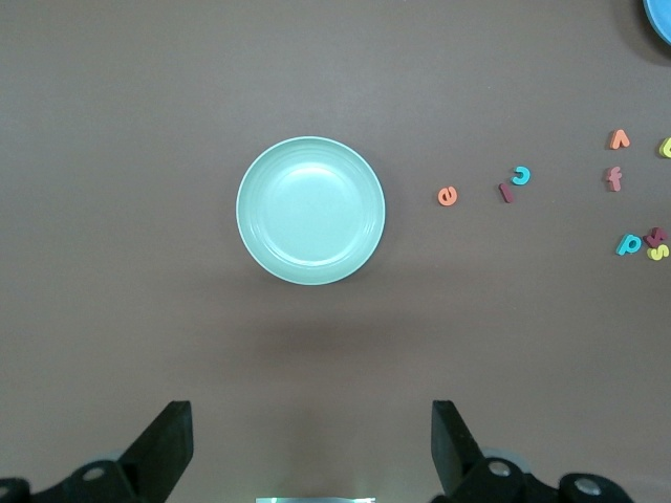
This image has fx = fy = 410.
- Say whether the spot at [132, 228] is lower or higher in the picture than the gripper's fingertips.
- Higher.
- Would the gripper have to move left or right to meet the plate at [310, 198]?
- Left.
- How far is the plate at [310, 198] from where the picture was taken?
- Approx. 0.554 m.
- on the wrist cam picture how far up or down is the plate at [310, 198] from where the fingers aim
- 0.106 m up.
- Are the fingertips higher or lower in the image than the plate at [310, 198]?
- Lower.
